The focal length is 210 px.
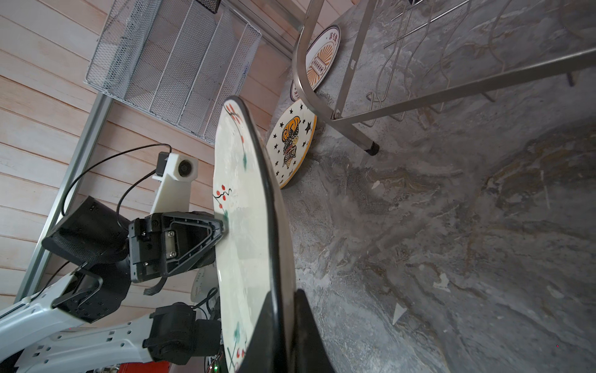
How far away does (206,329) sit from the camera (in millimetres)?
432

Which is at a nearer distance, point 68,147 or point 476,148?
point 476,148

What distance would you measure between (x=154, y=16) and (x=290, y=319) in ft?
2.416

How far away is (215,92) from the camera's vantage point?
1.880ft

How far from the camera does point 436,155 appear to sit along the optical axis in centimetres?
21.6

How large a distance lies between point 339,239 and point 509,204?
16.9 centimetres

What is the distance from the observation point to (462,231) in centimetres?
17.7

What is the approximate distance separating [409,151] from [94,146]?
2.384 feet

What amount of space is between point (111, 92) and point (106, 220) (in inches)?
16.27

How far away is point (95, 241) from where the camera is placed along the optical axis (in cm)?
24.9

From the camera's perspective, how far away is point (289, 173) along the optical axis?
17.28 inches

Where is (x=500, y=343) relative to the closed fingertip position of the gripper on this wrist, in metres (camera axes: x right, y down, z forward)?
(0.148, 0.051, 0.046)

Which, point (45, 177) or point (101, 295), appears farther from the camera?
point (45, 177)

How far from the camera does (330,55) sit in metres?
0.475

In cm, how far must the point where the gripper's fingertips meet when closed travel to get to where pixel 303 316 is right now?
2.2

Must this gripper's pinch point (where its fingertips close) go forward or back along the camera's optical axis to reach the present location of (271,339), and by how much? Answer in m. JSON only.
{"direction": "back", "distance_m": 0.035}

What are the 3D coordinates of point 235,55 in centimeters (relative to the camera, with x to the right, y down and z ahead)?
(-13.2, -33.0, 57.8)

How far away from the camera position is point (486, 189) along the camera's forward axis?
173mm

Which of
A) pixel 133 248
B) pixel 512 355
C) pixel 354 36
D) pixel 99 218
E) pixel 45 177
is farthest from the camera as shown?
pixel 45 177

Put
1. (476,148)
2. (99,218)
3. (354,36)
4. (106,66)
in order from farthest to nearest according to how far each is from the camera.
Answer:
(106,66) > (354,36) > (99,218) > (476,148)

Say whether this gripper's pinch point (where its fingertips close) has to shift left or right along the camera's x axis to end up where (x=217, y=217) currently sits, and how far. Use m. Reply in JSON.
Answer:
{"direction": "left", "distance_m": 0.068}

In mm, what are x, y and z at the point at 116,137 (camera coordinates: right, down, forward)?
(-469, -121, 589)

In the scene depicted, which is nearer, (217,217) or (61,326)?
(217,217)

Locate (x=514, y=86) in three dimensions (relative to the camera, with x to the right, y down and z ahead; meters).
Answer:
(0.201, -0.078, 0.181)

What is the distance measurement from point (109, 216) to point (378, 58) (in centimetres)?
45.1

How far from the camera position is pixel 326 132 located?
398mm

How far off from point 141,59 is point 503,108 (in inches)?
28.47
